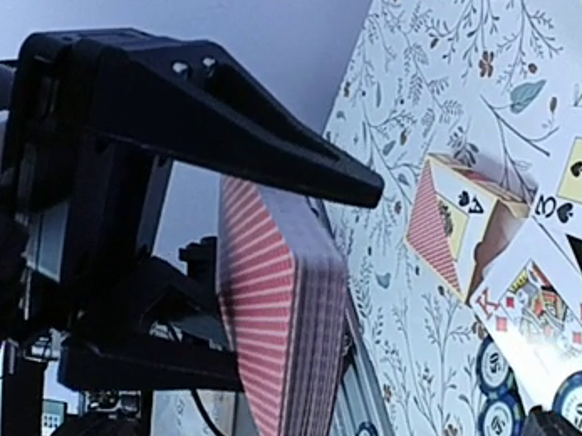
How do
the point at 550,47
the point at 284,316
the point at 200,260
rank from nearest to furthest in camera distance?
1. the point at 284,316
2. the point at 550,47
3. the point at 200,260

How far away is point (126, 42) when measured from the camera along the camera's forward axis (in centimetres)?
14.4

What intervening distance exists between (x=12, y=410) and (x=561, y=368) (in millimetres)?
973

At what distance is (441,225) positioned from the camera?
338mm

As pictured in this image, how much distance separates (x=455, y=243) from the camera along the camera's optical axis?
322mm

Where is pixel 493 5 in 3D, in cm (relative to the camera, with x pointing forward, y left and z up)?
(33.8, -13.2, 13.7)

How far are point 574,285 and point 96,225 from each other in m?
0.209

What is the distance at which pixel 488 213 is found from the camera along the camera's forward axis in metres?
0.292

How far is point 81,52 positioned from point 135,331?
8.8 cm

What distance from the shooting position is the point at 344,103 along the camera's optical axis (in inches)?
23.12

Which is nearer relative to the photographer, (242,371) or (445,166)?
(242,371)

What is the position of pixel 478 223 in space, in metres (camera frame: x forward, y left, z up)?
(0.301, -0.102, -0.004)

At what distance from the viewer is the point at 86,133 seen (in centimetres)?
13.7

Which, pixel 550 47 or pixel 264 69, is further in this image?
pixel 264 69

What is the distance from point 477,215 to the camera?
302 millimetres

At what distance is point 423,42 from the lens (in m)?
0.430

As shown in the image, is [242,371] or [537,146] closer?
[242,371]

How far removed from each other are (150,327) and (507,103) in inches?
9.59

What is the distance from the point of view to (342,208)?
0.554m

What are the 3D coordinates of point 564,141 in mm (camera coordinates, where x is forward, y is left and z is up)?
(264, -138, 36)

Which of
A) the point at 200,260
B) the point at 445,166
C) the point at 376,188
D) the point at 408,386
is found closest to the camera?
the point at 376,188

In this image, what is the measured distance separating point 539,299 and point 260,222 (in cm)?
18.6

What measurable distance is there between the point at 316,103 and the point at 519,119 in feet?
1.334
